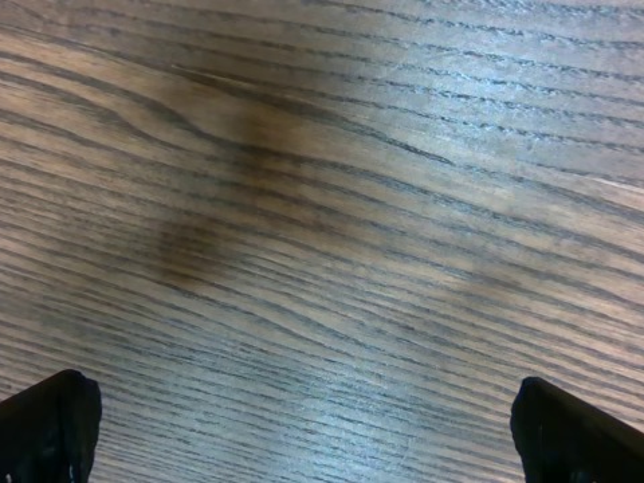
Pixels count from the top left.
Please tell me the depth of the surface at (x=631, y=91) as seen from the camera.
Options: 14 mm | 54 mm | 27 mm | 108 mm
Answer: 108 mm
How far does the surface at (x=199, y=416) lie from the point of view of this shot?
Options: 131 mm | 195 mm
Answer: 131 mm
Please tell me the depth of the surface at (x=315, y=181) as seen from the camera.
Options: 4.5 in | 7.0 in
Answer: 4.5 in
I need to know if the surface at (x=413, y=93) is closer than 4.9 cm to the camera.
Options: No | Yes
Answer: No
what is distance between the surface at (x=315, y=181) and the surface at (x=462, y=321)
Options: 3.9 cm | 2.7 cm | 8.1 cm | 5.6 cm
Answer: 5.6 cm
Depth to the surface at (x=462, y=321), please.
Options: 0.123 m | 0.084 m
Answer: 0.123 m
